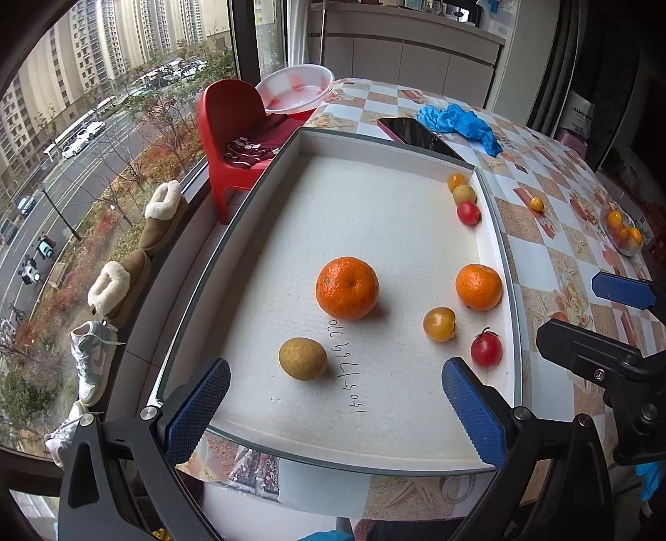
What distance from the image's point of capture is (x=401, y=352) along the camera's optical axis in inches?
6.37

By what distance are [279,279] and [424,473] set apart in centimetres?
15.8

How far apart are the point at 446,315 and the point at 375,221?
108mm

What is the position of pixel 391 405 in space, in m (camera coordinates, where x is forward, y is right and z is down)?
(0.144, 0.035, 0.075)

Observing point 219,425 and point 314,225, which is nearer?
point 219,425

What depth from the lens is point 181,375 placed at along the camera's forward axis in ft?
0.426

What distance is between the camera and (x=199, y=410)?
7.6 cm

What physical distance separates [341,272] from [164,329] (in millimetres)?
845

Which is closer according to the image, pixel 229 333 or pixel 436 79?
pixel 229 333

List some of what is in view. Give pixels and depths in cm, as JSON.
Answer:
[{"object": "basin", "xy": [296, 88], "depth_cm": 102.4}, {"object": "red chair", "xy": [233, 125], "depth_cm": 71.4}, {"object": "red tomato", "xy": [486, 348], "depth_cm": 14.7}, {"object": "white tray", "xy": [375, 452], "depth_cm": 12.9}, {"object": "yellow tomato", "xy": [439, 323], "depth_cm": 15.3}, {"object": "small yellow fruit", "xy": [536, 203], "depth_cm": 25.1}]

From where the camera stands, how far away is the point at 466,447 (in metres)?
0.129

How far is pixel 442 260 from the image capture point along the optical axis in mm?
204

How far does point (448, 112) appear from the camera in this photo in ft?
1.188

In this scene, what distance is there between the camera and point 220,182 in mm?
787

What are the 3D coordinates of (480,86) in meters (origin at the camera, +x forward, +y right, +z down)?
(1.037, 0.893, -1.225)

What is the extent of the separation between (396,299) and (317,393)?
0.087 m

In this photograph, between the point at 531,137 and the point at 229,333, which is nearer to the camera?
the point at 229,333

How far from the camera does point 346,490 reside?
11.9 centimetres
